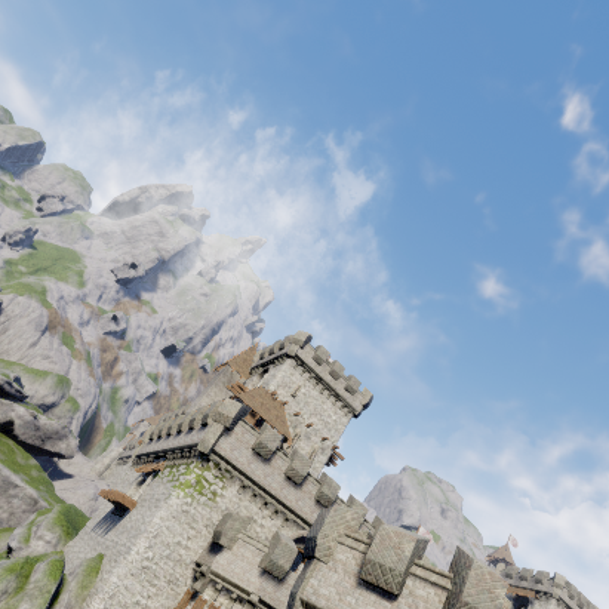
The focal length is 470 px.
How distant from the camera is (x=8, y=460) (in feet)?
192

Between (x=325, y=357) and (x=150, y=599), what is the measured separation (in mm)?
29187

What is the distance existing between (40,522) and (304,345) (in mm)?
30440

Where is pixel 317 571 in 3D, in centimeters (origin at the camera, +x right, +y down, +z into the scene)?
(46, 915, 1521)

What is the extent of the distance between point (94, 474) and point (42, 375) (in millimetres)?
18040

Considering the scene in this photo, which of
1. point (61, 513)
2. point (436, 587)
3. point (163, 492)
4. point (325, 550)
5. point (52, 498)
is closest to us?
point (436, 587)

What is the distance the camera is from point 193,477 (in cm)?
2964

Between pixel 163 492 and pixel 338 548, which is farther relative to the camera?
pixel 163 492

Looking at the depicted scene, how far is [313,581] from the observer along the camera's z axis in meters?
15.0

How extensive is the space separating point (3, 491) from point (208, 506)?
37203 mm

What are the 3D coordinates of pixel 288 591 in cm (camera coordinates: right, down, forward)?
(-92, 1664, 2568)

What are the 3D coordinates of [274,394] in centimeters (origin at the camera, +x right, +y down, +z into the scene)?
(-279, 927, 4659)

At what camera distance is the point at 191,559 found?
91.8 feet

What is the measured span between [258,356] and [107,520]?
26.3 m

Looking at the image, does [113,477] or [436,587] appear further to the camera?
[113,477]

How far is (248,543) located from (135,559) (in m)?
6.41

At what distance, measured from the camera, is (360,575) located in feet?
46.8

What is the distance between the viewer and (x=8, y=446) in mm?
60864

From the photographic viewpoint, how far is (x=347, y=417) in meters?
51.2

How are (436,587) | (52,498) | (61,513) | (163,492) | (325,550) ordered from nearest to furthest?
1. (436,587)
2. (325,550)
3. (163,492)
4. (61,513)
5. (52,498)

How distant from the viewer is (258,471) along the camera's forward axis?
31.4m

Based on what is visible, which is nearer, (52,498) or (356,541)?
(356,541)

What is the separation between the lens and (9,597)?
23803 mm
